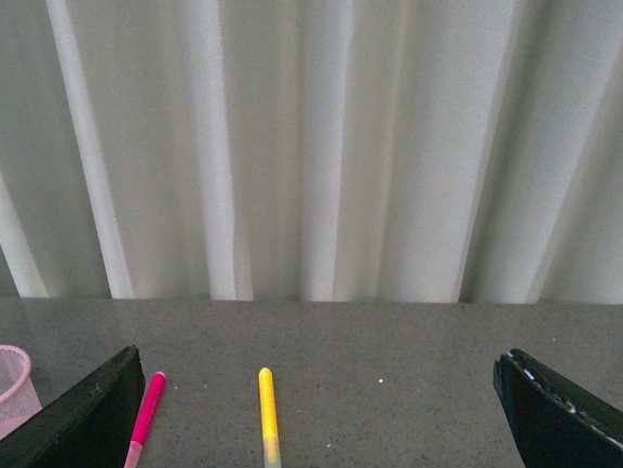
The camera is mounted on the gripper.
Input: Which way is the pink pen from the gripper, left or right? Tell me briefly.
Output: Left for the pink pen.
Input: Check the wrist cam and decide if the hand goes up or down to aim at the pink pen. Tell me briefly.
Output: That's a move down.
